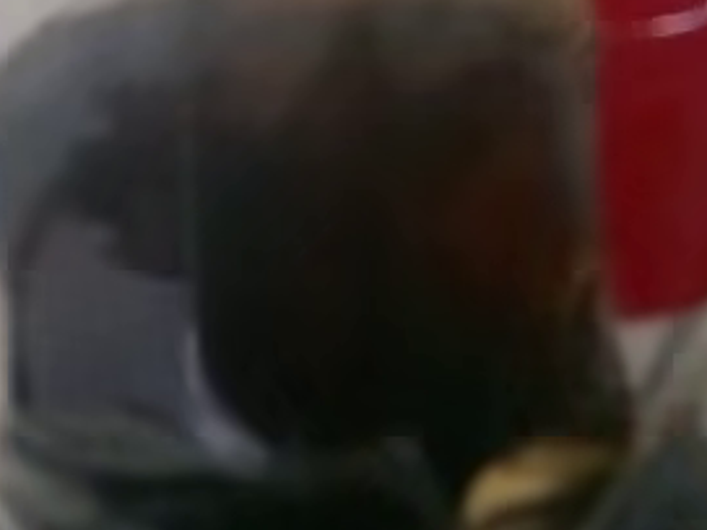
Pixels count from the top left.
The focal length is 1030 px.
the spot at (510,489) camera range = 11.5 centimeters
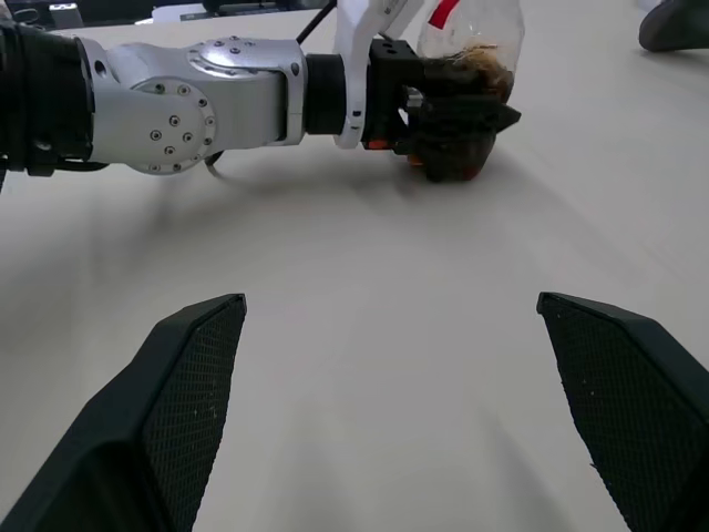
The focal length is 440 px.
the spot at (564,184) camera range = 33.5 centimeters
